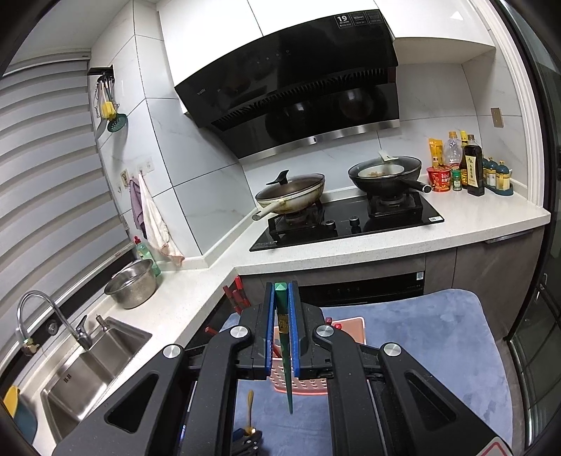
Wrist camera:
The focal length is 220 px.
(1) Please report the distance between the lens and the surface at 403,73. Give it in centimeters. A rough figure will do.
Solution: It's roughly 75 centimeters from the lens.
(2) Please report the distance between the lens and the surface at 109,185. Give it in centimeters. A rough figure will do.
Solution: It's roughly 85 centimeters from the lens.
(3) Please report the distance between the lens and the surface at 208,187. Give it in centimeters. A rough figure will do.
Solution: It's roughly 94 centimeters from the lens.
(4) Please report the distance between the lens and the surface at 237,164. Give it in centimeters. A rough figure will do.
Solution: It's roughly 120 centimeters from the lens.
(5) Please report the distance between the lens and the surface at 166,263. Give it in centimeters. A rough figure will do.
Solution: It's roughly 94 centimeters from the lens.
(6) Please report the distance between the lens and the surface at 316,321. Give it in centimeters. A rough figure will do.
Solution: It's roughly 9 centimeters from the lens.
